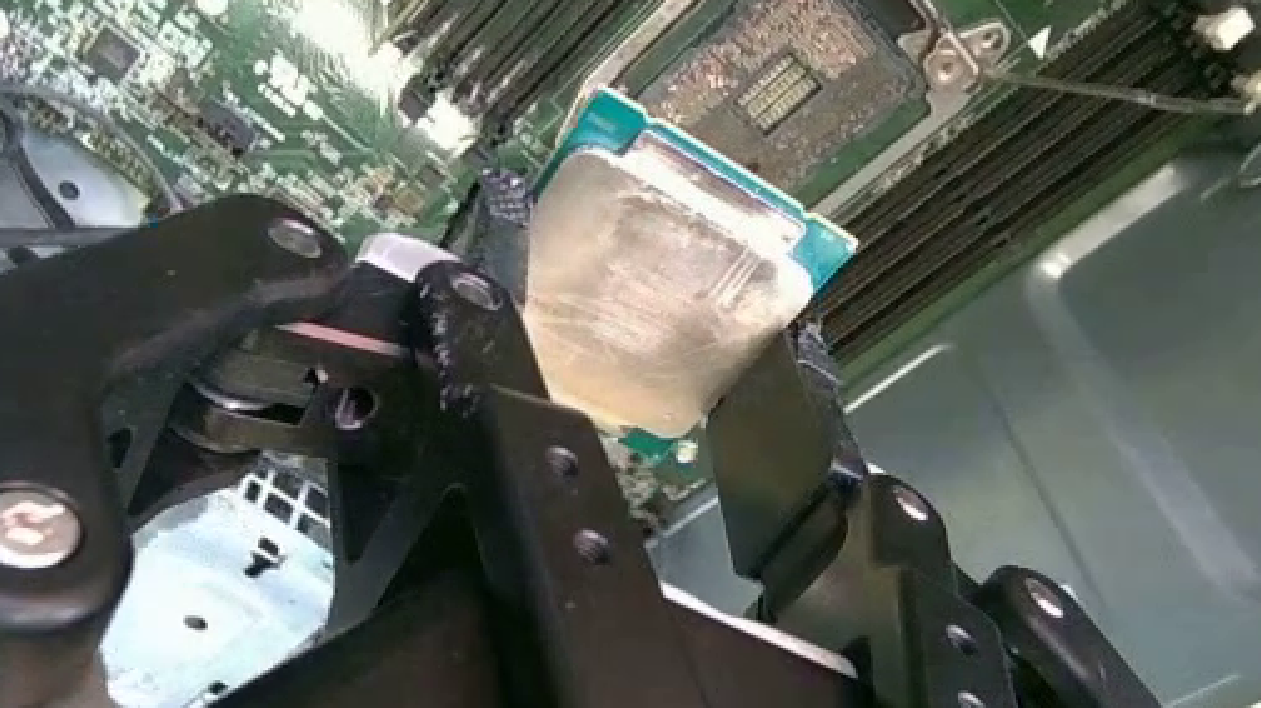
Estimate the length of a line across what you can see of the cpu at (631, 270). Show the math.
Actual size ~ 4.0 cm
Edges: (532, 209), (757, 349)
Size in the image = sqrt((757 - 532)**2 + (349 - 209)**2) = 265 px
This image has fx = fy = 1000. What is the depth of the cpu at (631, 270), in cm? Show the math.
Distance from the camera = focal length * actual size / size in the image = 1000 * 4.0 / 265 = 15.1 cm
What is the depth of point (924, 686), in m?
0.08
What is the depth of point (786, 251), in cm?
14.1
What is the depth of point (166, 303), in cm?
8.6
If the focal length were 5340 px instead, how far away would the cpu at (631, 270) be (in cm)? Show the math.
Distance from the camera = focal length * actual size / size in the image = 5340 * 4.0 / 265 = 80.6 cm
